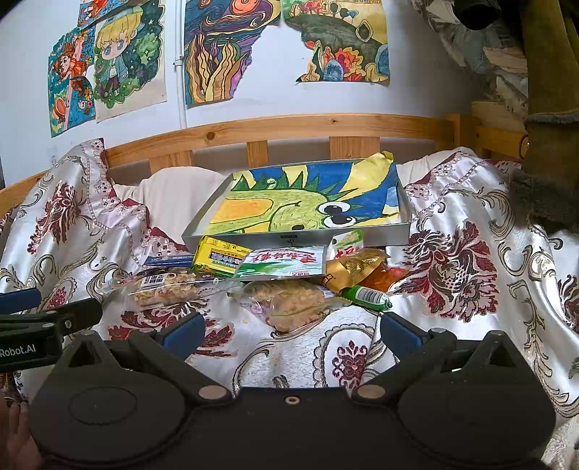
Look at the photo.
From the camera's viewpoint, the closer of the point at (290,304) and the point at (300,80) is the point at (290,304).
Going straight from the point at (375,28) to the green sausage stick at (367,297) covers 25.9 inches.
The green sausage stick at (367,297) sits 9.6 inches from the camera.
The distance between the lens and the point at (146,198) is 20.3 inches.
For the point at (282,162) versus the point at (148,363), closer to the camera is the point at (148,363).
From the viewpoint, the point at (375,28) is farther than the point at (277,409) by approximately 17.0 inches.
